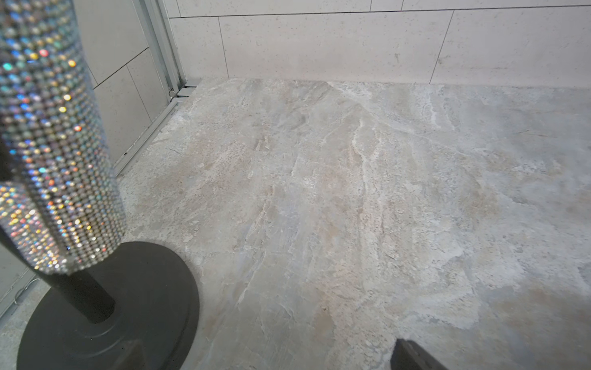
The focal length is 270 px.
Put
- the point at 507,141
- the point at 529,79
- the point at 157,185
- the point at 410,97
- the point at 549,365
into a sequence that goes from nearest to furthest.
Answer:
the point at 549,365, the point at 157,185, the point at 507,141, the point at 410,97, the point at 529,79

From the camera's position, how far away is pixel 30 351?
144 millimetres

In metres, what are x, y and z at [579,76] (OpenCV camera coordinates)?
(0.365, -0.131, 0.387)

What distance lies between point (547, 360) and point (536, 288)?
43 mm

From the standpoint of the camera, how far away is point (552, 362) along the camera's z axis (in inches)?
6.25

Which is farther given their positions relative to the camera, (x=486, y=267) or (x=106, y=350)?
(x=486, y=267)

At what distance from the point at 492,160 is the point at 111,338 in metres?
0.334

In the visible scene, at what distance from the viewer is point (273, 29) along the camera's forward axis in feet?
1.301

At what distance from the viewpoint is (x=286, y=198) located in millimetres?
242

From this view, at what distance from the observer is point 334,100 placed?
362 mm

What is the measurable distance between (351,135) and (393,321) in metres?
0.185

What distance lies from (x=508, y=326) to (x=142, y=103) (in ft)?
1.445

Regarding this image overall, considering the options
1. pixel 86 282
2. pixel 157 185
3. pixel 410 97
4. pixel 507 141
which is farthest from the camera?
pixel 410 97

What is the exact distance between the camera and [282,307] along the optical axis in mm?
179

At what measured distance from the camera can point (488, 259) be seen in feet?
0.663

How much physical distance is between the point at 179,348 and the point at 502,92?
42.2cm

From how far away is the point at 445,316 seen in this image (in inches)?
6.91

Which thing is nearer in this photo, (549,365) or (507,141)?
(549,365)

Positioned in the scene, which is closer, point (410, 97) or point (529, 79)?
point (410, 97)

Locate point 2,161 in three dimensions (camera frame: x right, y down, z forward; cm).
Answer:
(-7.6, -0.6, 6.3)

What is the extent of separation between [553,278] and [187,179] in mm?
295

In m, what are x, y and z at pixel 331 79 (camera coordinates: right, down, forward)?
(0.054, -0.153, 0.430)

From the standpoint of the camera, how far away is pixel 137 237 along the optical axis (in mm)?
216
